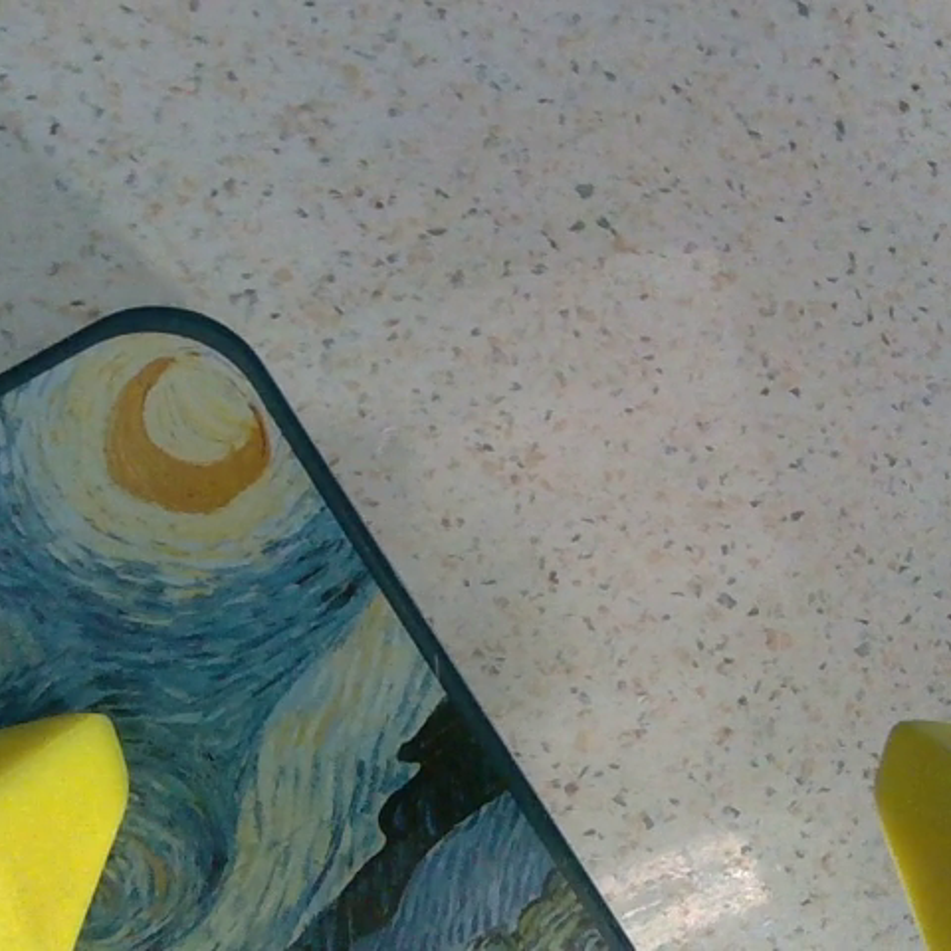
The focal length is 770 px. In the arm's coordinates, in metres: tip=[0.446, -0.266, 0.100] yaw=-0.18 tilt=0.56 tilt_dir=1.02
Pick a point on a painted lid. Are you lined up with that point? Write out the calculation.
Painted lid: pixel (151, 636)
Going straight down, the gripper lands at: (481, 734)
Gap right in the picture ≈ -0.042 m
Gap up in the picture ≈ 0.015 m
Picture right, in the arm's axes = (cos(yaw), sin(yaw)) = (cos(-0.18), sin(-0.18)) = (0.984, -0.179)
Picture up, in the arm's axes = (-sin(yaw), cos(yaw)) = (0.179, 0.984)
Move = gap right * picture right + gap up * picture up = -0.042 * (0.984, -0.179) + 0.015 * (0.179, 0.984) = (-0.039, 0.022) m
Target = tip + move = (0.446, -0.266) + (-0.039, 0.022) = (0.407, -0.244) m
Length of the move = sqrt((-0.039)^2 + 0.022^2) = 0.045 m
Lined up (within 0.02 m)? 0.045 >= 0.02, so no
